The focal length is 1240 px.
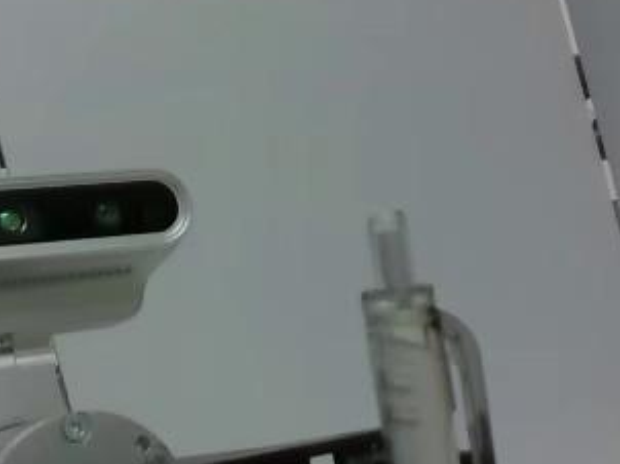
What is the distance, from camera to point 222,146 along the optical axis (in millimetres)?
827

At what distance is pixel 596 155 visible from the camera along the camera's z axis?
2.940ft

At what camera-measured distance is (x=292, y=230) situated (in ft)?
2.744

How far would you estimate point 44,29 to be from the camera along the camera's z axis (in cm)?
79.7

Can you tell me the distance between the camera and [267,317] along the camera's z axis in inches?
32.64

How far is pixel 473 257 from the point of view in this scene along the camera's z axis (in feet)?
2.849

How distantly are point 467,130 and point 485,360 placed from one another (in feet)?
0.522

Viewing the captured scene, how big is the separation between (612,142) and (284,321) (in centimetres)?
26.1

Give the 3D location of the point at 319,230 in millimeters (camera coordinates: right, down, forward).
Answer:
(6, -1, 841)

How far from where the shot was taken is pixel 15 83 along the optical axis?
791mm

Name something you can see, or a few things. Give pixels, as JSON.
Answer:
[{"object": "pen", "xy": [436, 460]}]

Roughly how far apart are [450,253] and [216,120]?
7.32 inches

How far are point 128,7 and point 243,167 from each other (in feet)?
0.427

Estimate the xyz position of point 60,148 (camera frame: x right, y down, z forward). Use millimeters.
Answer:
(-162, -54, 797)

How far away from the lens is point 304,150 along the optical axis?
2.760ft
